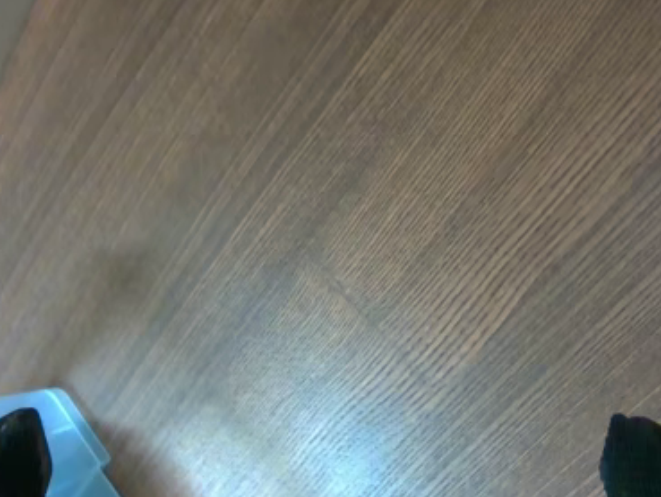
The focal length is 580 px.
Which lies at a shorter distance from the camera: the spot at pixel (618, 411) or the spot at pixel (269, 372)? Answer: spot at pixel (618, 411)
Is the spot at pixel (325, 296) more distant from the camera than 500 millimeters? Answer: No.
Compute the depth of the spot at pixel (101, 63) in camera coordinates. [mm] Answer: 388
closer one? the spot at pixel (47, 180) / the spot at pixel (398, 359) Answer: spot at pixel (398, 359)
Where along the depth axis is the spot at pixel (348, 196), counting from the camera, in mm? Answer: 310
